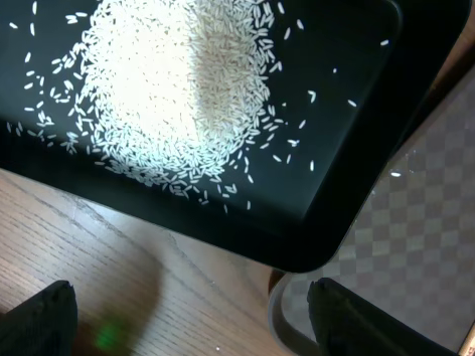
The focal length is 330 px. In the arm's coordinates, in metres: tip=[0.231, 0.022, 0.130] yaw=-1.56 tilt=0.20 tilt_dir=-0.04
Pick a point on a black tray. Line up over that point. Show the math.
Black tray: pixel (286, 234)
Going straight down, the gripper lands at: (186, 180)
Offset right in the image: about 0.073 m
Offset up in the image: about -0.040 m
Image right, in the arm's axes = (cos(yaw), sin(yaw)) = (cos(-1.56), sin(-1.56)) = (0.011, -1.000)
Image up, in the arm's axes = (-sin(yaw), cos(yaw)) = (1.000, 0.011)
Move = offset right * image right + offset up * image up = 0.073 * (0.011, -1.000) + (-0.040) * (1.000, 0.011) = (-0.039, -0.073) m
New position = tip + move = (0.231, 0.022) + (-0.039, -0.073) = (0.192, -0.051) m
Distance to move = sqrt((-0.039)^2 + (-0.073)^2) = 0.083 m
Lined up already (within 0.02 m)? 0.083 >= 0.02, so no
